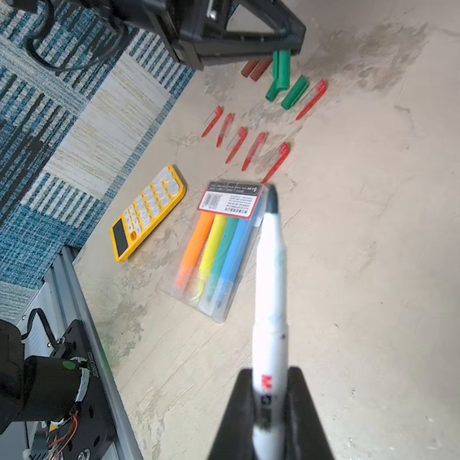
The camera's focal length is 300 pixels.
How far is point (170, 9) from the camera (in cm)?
18.3
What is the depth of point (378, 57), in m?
0.316
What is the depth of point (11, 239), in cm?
55.0
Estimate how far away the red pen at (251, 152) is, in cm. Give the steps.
True span ≈ 5.1 cm
Edges: (241, 169), (265, 132)
Apparent span = √((265 − 241)² + (169 − 132)²) = 44 px
Depth = focal length × true span / apparent span = 300 × 5.1 / 44 = 34.8 cm
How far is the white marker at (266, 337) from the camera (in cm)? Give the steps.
True span ≈ 1.0 cm
Edges: (253, 337), (287, 337)
Apparent span = 287 − 253 = 34 px
Depth = focal length × true span / apparent span = 300 × 1.0 / 34 = 8.8 cm
